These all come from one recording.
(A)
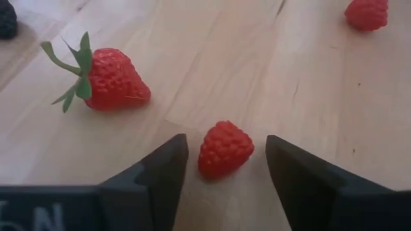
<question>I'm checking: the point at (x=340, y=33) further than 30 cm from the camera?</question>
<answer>no</answer>
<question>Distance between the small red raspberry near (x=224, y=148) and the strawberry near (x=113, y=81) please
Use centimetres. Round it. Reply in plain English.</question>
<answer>Taking depth into account, the small red raspberry near (x=224, y=148) and the strawberry near (x=113, y=81) are 6 cm apart.</answer>
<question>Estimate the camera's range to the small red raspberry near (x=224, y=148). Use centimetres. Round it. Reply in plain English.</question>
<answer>The picture puts the small red raspberry near (x=224, y=148) at a depth of 10 cm.</answer>
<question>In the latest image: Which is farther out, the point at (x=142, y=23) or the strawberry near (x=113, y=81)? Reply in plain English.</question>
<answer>Ranking the point at (x=142, y=23) and the strawberry near (x=113, y=81) by depth, the farther comes out as the point at (x=142, y=23).</answer>
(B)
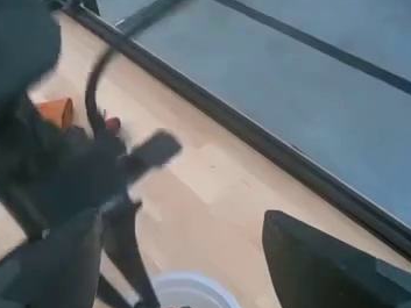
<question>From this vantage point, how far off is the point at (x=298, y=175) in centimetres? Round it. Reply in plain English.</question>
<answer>The distance from the camera to the point at (x=298, y=175) is 47 cm.</answer>
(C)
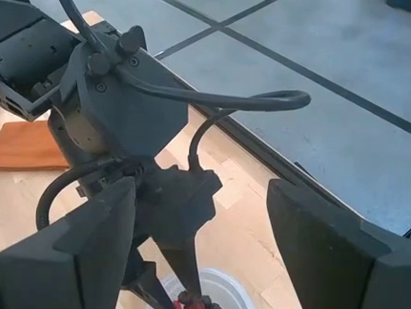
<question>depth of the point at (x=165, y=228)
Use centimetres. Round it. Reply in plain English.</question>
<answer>The camera's distance to the point at (x=165, y=228) comes out to 21 cm.</answer>
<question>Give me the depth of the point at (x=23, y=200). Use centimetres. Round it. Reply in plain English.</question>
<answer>In this image, the depth of the point at (x=23, y=200) is roughly 46 cm.</answer>
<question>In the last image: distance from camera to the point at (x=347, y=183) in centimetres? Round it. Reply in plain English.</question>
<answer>The point at (x=347, y=183) is at a depth of 152 cm.</answer>
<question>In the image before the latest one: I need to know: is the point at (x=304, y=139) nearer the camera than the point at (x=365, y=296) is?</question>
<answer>no</answer>
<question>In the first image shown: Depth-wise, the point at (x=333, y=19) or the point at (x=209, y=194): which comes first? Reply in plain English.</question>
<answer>Of the point at (x=333, y=19) and the point at (x=209, y=194), the lower depth value goes to the point at (x=209, y=194).</answer>
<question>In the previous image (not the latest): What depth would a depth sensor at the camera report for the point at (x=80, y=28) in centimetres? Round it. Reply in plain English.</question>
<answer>The range from the camera to the point at (x=80, y=28) is 66 cm.</answer>
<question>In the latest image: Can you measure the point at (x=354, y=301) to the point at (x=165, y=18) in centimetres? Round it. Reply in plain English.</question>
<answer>The point at (x=165, y=18) lies at a distance from the point at (x=354, y=301) of about 280 cm.</answer>
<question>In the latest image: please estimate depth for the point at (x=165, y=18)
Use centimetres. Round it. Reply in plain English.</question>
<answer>The distance from the camera to the point at (x=165, y=18) is 257 cm.</answer>
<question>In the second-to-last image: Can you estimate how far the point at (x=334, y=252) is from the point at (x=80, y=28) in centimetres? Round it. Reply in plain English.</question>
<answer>The Euclidean distance from the point at (x=80, y=28) to the point at (x=334, y=252) measures 68 cm.</answer>
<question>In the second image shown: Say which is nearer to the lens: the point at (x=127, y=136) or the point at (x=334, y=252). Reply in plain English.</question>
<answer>Between the point at (x=334, y=252) and the point at (x=127, y=136), the nearer to the camera turns out to be the point at (x=334, y=252).</answer>
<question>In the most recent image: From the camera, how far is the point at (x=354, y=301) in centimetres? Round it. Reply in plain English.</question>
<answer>The estimated depth of the point at (x=354, y=301) from the camera is 7 cm.</answer>
